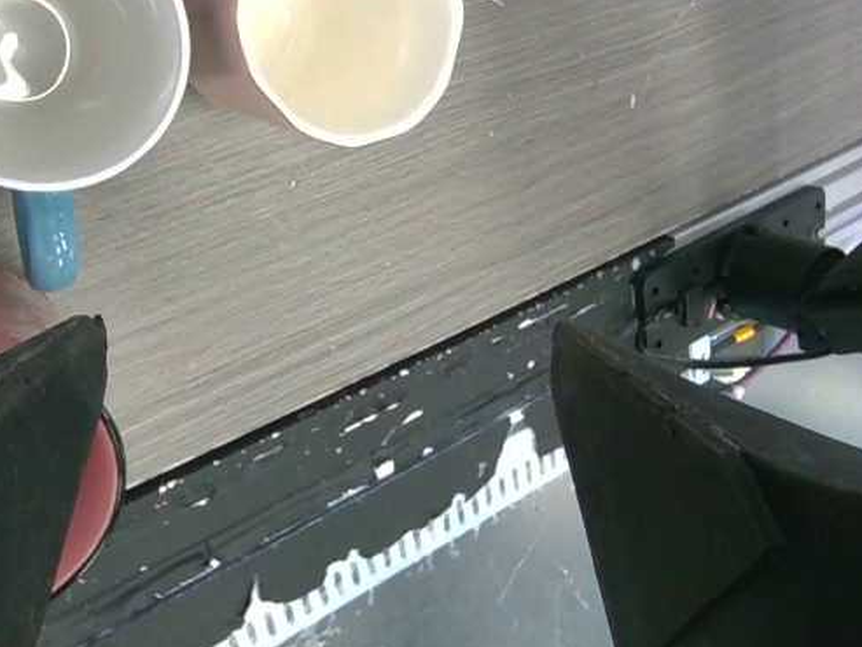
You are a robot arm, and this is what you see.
Question: If the light blue cup were shoved to the left across the picture, would it head toward the middle or the edge?
Answer: the edge

Question: Camera's-eye view: which sideways move, right or left, would carry the gripper clear of the light blue cup?
Answer: right

